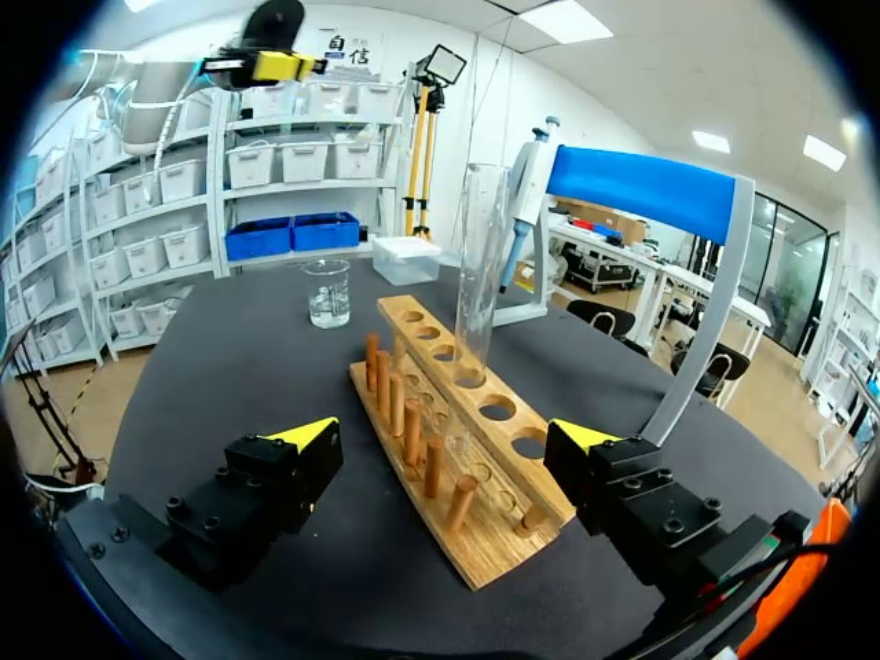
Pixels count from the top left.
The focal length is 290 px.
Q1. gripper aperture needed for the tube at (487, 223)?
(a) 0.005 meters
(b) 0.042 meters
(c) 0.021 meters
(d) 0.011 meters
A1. c

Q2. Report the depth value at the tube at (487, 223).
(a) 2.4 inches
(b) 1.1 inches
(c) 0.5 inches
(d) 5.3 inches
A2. d

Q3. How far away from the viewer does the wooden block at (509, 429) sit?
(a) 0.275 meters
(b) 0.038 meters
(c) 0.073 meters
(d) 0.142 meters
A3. d

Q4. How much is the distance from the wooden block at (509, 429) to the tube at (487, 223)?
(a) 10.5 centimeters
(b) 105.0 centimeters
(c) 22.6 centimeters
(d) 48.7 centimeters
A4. a

